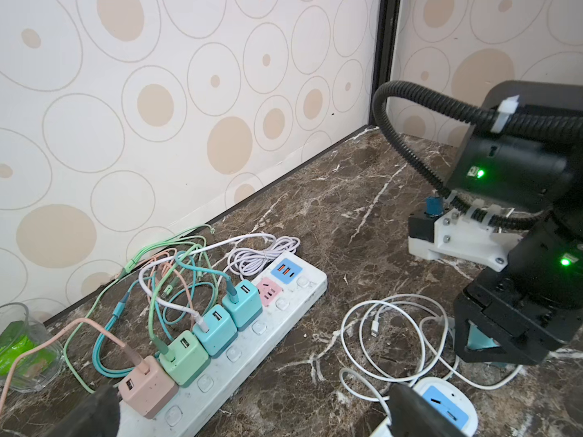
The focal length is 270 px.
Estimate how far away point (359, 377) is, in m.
0.303
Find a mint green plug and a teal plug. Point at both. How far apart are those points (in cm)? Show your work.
Mint green plug: at (189, 354), depth ≈ 28.1 cm
Teal plug: at (246, 308), depth ≈ 31.6 cm
Offset across the image ≈ 6.8 cm
Depth offset = 31.6 - 28.1 = 3.5 cm
Total distance = √(offset across the image² + depth offset²) = √(6.8² + 3.5²) = 7.6 cm
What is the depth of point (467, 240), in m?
0.231
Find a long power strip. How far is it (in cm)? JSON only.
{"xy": [292, 284], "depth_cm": 36.9}
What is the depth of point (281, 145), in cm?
62.2
